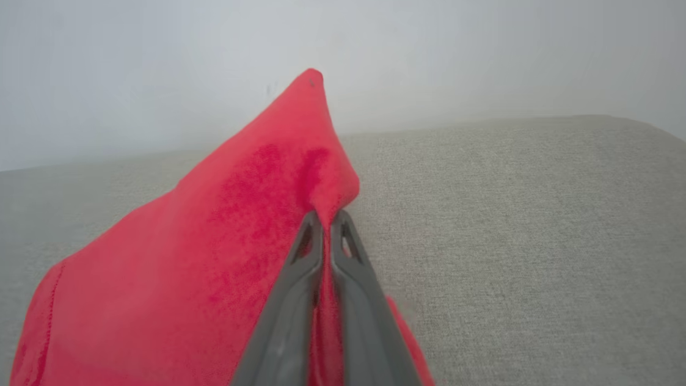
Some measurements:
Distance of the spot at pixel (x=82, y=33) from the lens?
14.6 inches
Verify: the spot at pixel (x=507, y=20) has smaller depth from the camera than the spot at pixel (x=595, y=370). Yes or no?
No
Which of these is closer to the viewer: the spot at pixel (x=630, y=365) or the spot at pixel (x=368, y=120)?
The spot at pixel (x=630, y=365)
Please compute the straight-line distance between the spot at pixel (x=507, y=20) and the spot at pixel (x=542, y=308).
13.5 inches
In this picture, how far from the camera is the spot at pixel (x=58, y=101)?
17.4 inches
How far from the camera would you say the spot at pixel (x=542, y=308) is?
6.5 inches
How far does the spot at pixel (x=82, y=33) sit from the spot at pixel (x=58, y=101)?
5.5 inches
